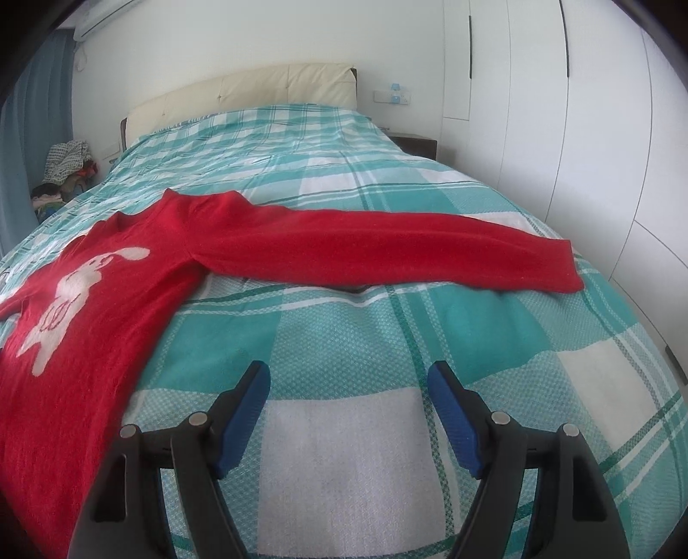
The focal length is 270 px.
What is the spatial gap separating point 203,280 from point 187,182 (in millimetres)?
460

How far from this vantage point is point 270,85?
3.762ft

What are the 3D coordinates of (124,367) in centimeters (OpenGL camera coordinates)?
(-13.4, -4.3, -11.3)

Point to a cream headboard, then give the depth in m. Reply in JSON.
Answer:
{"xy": [245, 95], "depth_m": 1.142}

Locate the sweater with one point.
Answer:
[108,293]

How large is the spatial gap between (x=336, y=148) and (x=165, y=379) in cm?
71.2

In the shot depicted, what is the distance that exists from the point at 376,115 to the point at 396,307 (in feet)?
5.918

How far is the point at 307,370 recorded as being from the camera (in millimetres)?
131

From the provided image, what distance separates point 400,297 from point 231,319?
0.114m

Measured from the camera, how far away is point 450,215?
0.228 m

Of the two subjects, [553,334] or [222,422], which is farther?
[553,334]

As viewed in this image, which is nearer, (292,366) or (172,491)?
(172,491)

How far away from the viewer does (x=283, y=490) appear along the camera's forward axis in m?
0.080

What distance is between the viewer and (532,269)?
0.573 ft

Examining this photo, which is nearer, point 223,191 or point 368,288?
point 368,288

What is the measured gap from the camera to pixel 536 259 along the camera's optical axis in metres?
0.180

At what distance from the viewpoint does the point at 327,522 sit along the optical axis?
70 millimetres

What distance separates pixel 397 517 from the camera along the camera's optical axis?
0.237 feet

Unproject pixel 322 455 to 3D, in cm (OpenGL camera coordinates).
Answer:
(-1.0, -6.6, -9.5)
